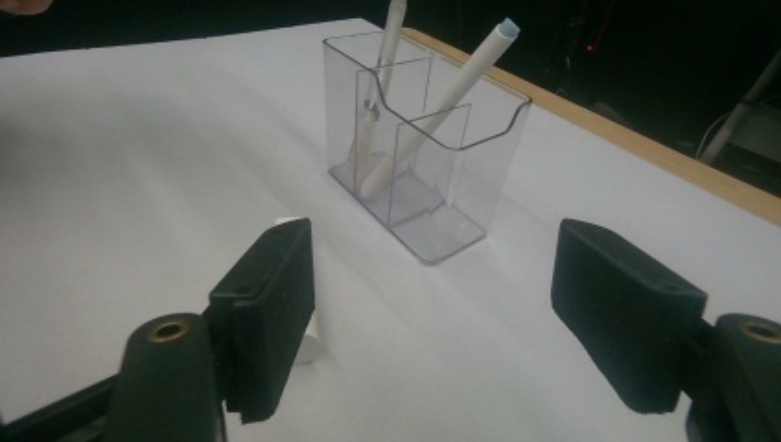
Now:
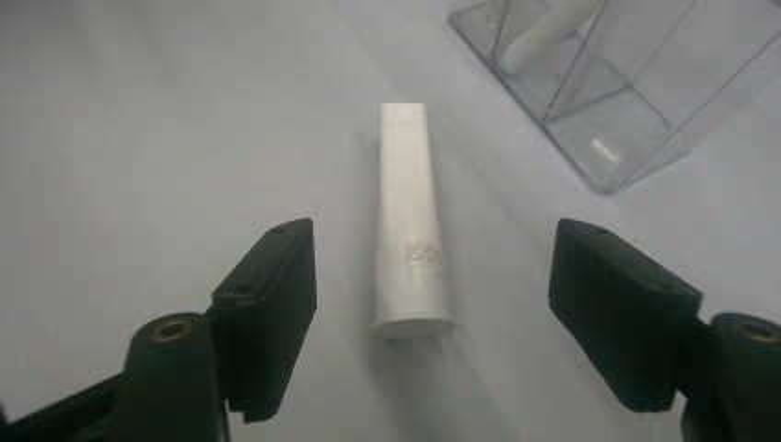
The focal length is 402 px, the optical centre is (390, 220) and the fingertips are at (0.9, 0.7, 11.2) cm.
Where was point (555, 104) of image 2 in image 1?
[397, 214]
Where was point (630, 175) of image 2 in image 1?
[447, 252]
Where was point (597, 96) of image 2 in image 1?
[424, 209]
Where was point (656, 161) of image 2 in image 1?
[462, 241]
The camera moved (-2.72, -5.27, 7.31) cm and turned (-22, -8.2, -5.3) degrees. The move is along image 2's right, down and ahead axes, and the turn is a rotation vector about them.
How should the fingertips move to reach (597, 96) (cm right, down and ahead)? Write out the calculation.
Same point in image 1: (424, 209)
Lens distortion: small
With the camera's turn undone = (424, 209) rotated by (22, 8.2, 5.3) degrees = (498, 49)
Disparity in x = 498 - 597 = -99 px
Pixels from centre = 498 - 390 = 108 px
Depth = (focal length * move right - pixels from centre * move ahead) / disparity = (402 * (-2.72) - 108 * 7.31) / (-99) = (-1093.44 - 789.48) / (-99) = -1882.92 / (-99) = 19.0 cm
Right of the camera = (x - centre x) * depth / focal length = (597 - 390) * 19.0 / 402 = 9.8 cm
Down from the camera = (y - centre y) * depth / focal length = (96 - 220) * 19.0 / 402 = -5.9 cm
From the fingertips = (right, down, depth) - fingertips = (9.8, -5.9, 19.0) - (0.9, 0.7, 11.2) = (8.9, -6.6, 7.8) cm
Between the fingers? no
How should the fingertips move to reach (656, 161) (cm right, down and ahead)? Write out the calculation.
Same point in image 1: (462, 241)
Lens distortion: small
With the camera's turn undone = (462, 241) rotated by (22, 8.2, 5.3) degrees = (535, 90)
Disparity in x = 535 - 656 = -121 px
Pixels from centre = 535 - 390 = 145 px
Depth = (focal length * move right - pixels from centre * move ahead) / disparity = (402 * (-2.72) - 145 * 7.31) / (-121) = (-1093.44 - 1059.95) / (-121) = -2153.39 / (-121) = 17.8 cm
Right of the camera ≈ 11.9 cm
Down from the camera ≈ -2.7 cm
From the fingertips = (right, down, depth) - fingertips = (11.9, -2.7, 17.8) - (0.9, 0.7, 11.2) = (11.0, -3.4, 6.6) cm
Between the fingers? no
